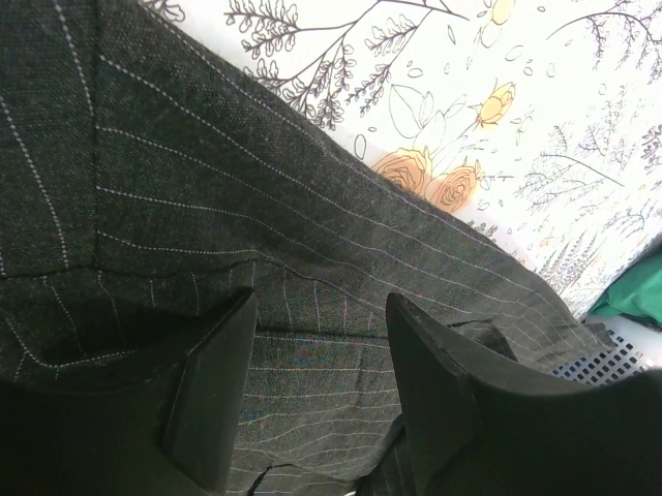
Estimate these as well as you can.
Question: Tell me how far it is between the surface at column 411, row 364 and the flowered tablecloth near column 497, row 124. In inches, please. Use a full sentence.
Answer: As the crow flies, the surface at column 411, row 364 to the flowered tablecloth near column 497, row 124 is 4.5 inches.

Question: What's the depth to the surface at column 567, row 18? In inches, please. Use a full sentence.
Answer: From where the picture was taken, the surface at column 567, row 18 is about 6.0 inches away.

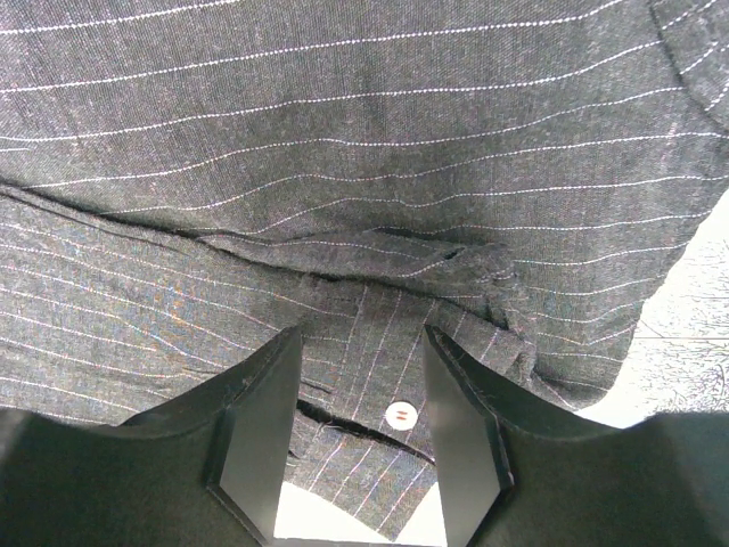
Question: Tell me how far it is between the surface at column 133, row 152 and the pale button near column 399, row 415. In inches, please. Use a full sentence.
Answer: As the crow flies, the surface at column 133, row 152 to the pale button near column 399, row 415 is 4.8 inches.

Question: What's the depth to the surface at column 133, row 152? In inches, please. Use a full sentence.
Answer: From where the picture was taken, the surface at column 133, row 152 is about 4.7 inches away.

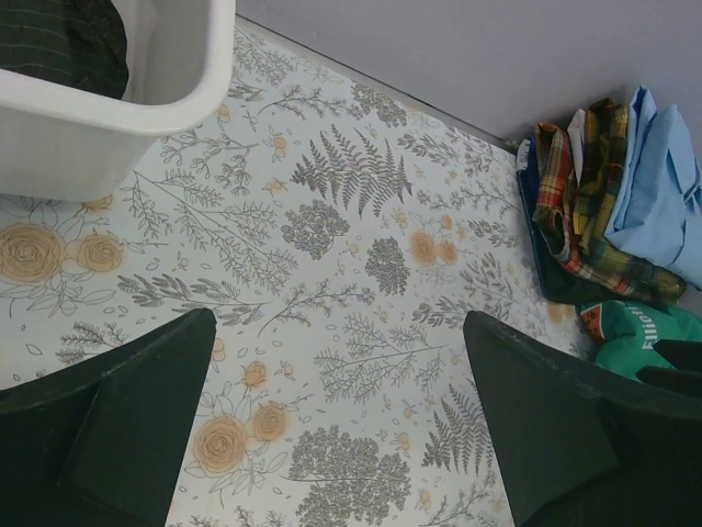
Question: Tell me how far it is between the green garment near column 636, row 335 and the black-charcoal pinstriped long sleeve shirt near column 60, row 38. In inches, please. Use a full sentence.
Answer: As the crow flies, the green garment near column 636, row 335 to the black-charcoal pinstriped long sleeve shirt near column 60, row 38 is 27.0 inches.

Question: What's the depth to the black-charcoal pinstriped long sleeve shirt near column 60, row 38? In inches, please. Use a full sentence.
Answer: From where the picture was taken, the black-charcoal pinstriped long sleeve shirt near column 60, row 38 is about 9.8 inches away.

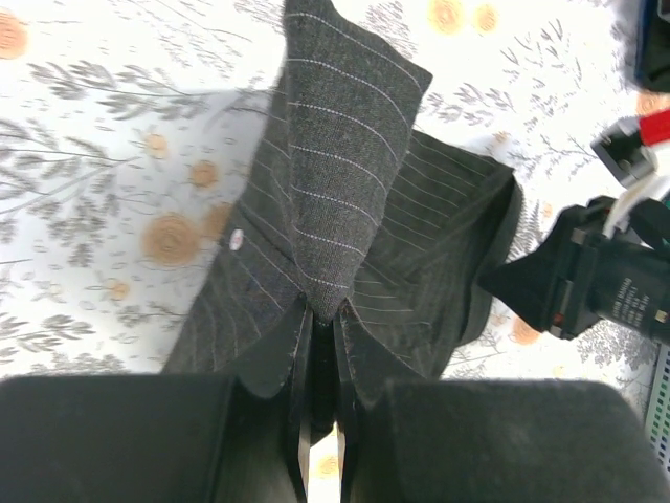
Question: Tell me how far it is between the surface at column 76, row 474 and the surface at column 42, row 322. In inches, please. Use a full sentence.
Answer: As the crow flies, the surface at column 76, row 474 to the surface at column 42, row 322 is 12.5 inches.

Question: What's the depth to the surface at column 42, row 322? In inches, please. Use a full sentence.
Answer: From where the picture was taken, the surface at column 42, row 322 is about 11.3 inches away.

